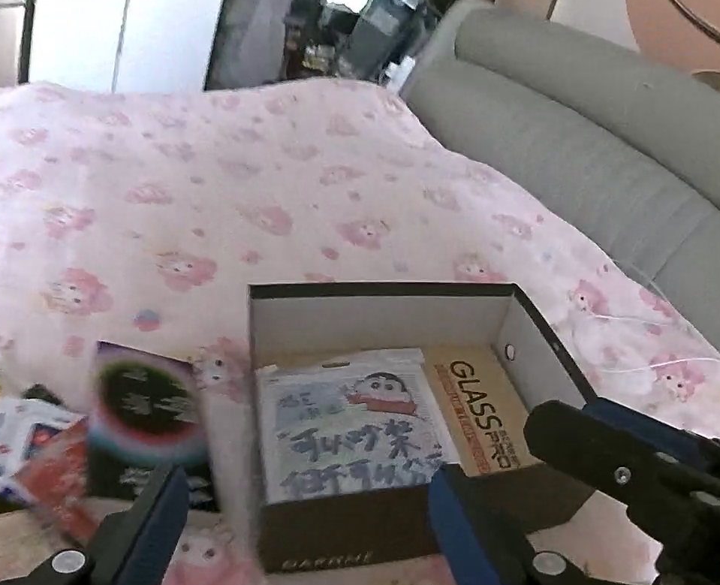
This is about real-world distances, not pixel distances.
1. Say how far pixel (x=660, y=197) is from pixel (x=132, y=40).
Approximately 188.2 centimeters
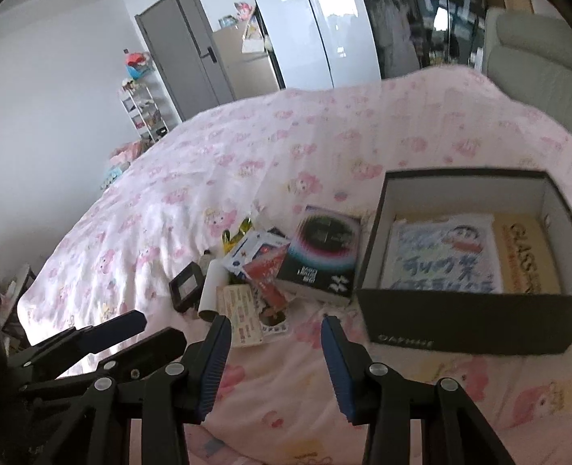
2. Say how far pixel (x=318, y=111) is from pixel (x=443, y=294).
Approximately 86.9 centimeters
